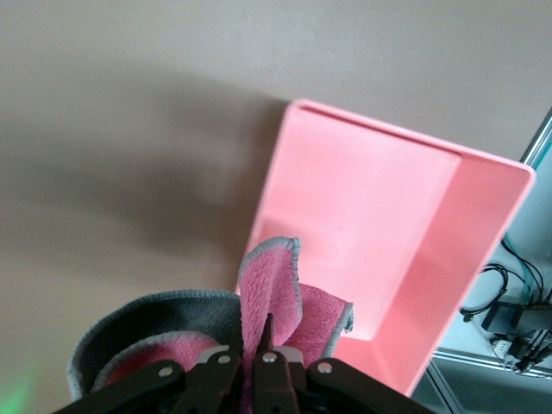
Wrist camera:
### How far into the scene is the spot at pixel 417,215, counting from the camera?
42.4 cm.

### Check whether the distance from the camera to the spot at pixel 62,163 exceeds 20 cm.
Yes.

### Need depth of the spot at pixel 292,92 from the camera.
35.7 cm.

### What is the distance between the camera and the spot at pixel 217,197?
39.8 cm.

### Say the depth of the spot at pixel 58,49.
32.7 cm.

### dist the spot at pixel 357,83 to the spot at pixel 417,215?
18.3 cm.

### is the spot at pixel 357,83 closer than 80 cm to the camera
Yes.

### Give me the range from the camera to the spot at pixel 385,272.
45.4 cm.

